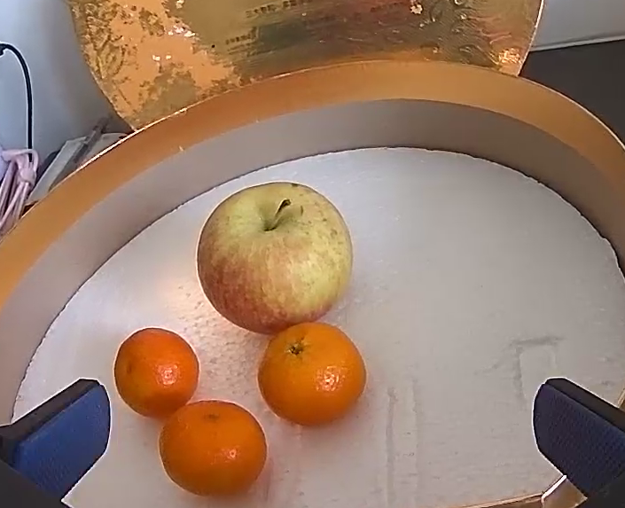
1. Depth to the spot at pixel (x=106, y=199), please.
43.2 cm.
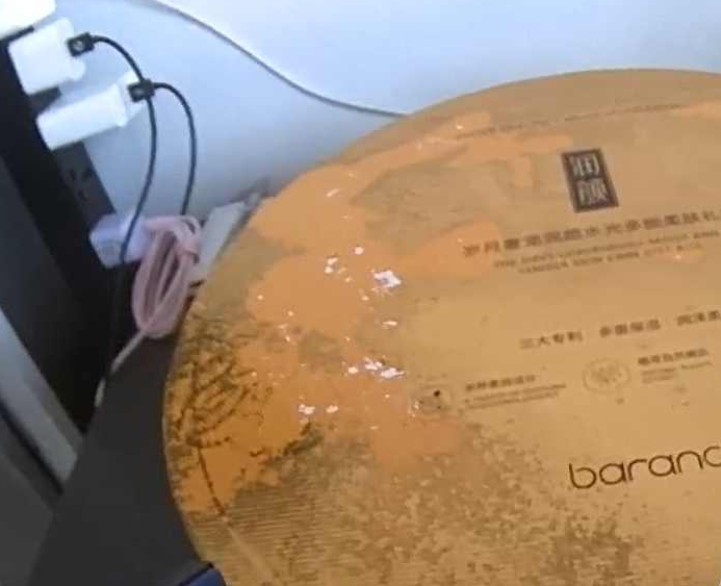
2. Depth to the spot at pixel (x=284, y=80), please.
59.2 cm.
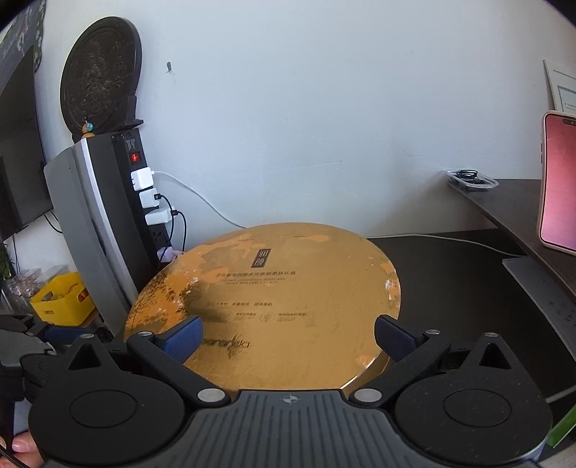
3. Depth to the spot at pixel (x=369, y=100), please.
47.3 cm.
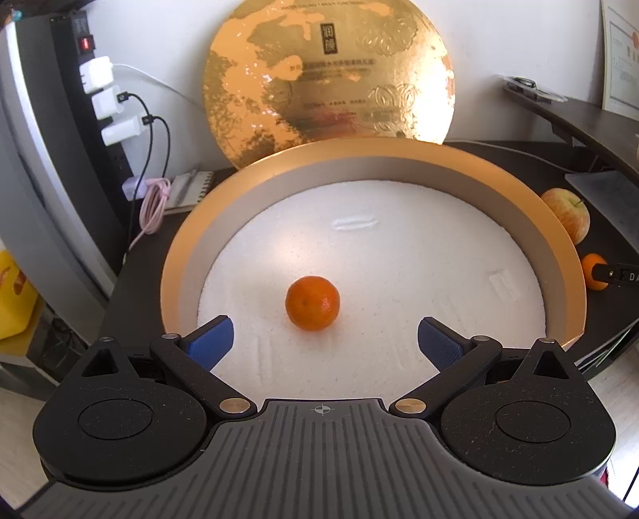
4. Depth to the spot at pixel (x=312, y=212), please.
35.7 cm.
